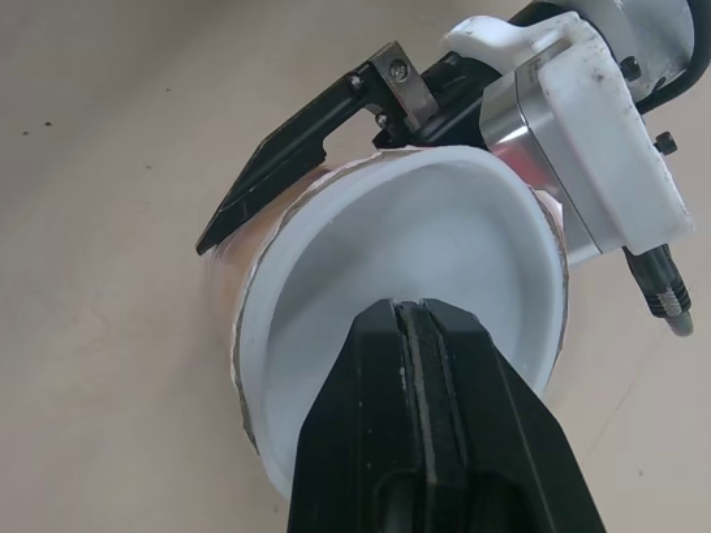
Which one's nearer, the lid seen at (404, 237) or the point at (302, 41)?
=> The lid seen at (404, 237) is the nearer one.
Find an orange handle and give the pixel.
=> I can't tell, because I don't see any orange handle.
